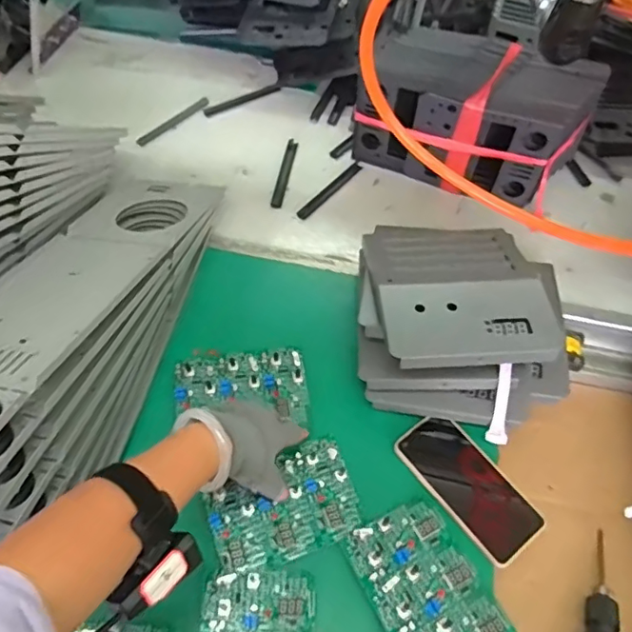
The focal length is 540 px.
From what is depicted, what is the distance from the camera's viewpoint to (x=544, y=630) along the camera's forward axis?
581 millimetres

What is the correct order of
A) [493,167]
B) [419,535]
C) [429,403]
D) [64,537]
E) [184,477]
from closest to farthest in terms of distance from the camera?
[64,537]
[184,477]
[419,535]
[429,403]
[493,167]

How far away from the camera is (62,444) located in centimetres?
47.3

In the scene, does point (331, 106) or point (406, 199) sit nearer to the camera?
point (406, 199)

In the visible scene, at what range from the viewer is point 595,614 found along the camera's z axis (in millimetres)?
576

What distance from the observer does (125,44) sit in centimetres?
102.1

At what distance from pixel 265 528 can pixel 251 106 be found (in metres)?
0.70

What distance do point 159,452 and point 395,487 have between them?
26.3 centimetres

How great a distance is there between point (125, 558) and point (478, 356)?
1.169 ft

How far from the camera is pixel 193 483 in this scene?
426mm

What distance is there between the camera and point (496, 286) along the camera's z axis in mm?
587

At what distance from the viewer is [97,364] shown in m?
0.52

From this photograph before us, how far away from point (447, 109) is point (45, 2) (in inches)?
26.45

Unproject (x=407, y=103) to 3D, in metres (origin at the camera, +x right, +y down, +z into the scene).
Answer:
(0.128, -0.297, 0.758)

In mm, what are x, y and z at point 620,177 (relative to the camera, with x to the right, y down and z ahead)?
(479, -218, 856)

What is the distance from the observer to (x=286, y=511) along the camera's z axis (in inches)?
21.56

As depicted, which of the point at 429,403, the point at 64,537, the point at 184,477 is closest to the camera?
the point at 64,537

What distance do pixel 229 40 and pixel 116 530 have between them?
0.90 meters

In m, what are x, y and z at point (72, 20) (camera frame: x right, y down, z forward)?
(-0.451, -0.548, 1.009)

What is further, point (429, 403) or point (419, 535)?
point (429, 403)

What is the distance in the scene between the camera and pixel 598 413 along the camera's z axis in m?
0.69

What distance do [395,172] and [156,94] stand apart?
16.90 inches

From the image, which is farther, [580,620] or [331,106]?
[331,106]
